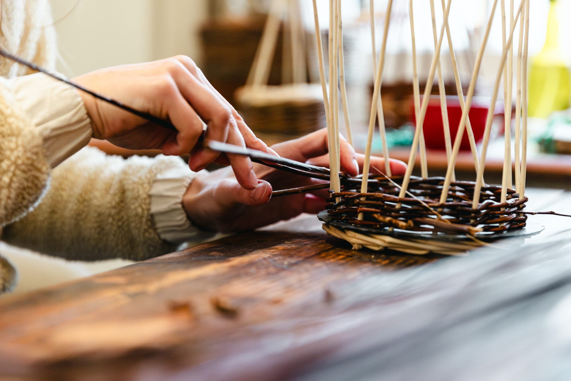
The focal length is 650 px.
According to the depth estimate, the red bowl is 103.1 centimeters from the camera.
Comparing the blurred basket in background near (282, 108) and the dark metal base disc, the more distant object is the blurred basket in background.
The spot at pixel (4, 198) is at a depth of 52.7 centimeters.
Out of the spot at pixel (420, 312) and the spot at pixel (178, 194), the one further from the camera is the spot at pixel (178, 194).
